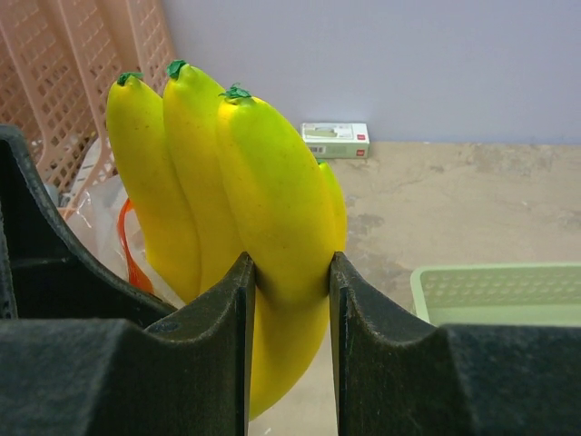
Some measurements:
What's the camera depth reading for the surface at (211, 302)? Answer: about 3.6 in
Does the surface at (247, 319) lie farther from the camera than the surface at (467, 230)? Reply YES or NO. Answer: NO
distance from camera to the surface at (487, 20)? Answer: about 18.9 in
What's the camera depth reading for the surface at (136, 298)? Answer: about 5.1 in
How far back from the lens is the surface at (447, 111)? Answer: about 23.1 in
